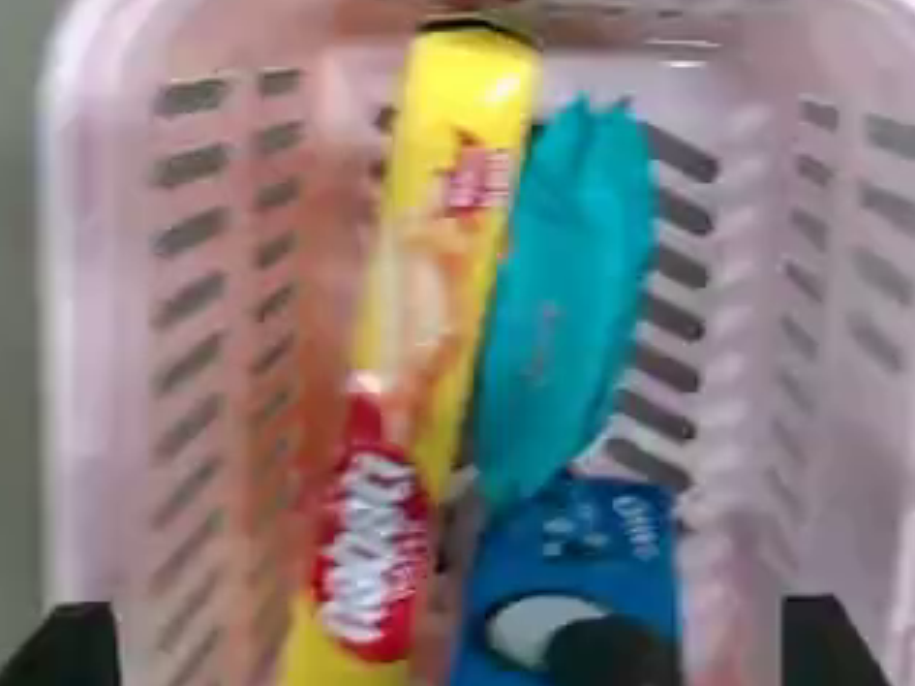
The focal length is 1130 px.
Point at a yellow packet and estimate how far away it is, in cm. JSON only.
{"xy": [472, 77], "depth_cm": 27.7}
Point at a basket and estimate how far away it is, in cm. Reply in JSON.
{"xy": [832, 97], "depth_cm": 31.0}
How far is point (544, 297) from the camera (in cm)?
33.4
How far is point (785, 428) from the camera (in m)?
0.35
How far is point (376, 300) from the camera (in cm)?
28.9
